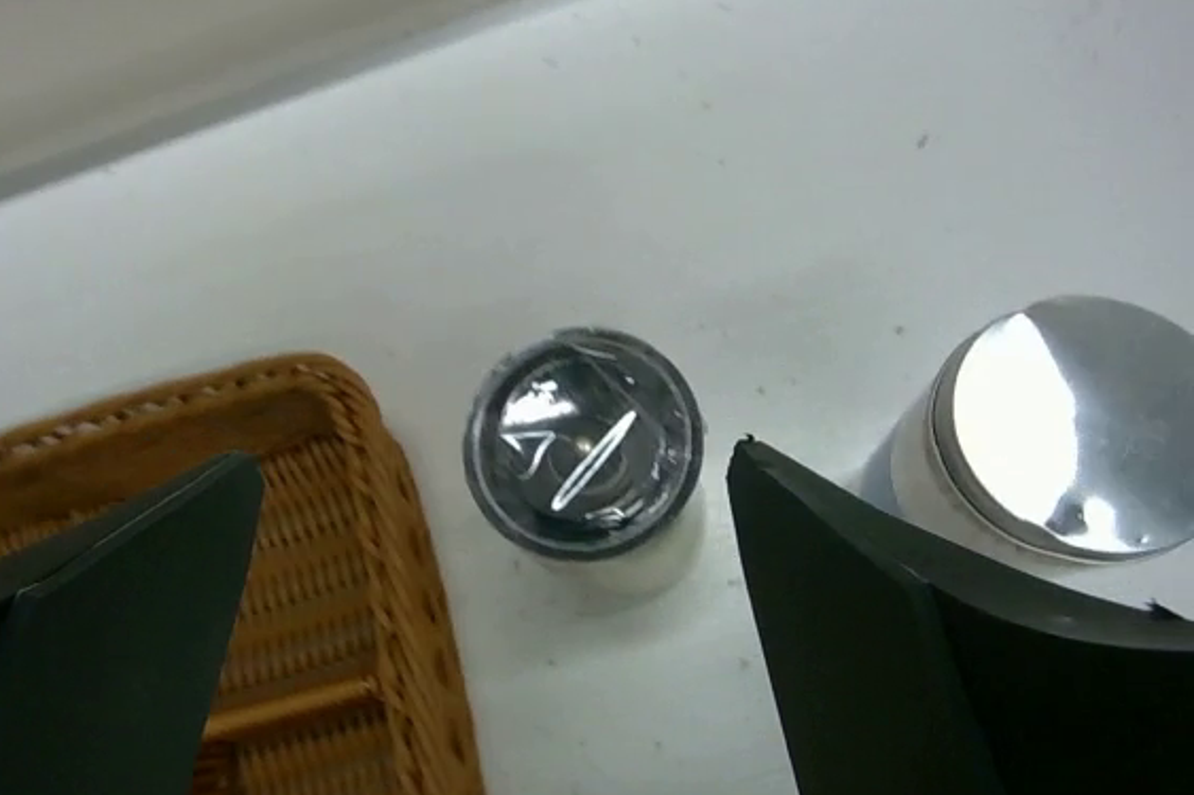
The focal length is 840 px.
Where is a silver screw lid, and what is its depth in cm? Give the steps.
Location: (1063, 403)
Endpoints: (1061, 297), (1061, 554)
Size in pixels = 554 - 297 = 257 px
Real size ≈ 5.7 cm
Distance from the camera = focal length × real size / size in pixels = 840 × 5.7 / 257 = 18.6 cm
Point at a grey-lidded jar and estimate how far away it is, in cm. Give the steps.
Location: (584, 442)
Endpoints: (465, 457), (700, 462)
Size in pixels = √((700 - 465)² + (462 - 457)²) = 235 px
Real size ≈ 6.1 cm
Distance from the camera = focal length × real size / size in pixels = 840 × 6.1 / 235 = 21.8 cm
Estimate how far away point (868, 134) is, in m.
0.371
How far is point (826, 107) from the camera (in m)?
0.380
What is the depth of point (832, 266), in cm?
35.4
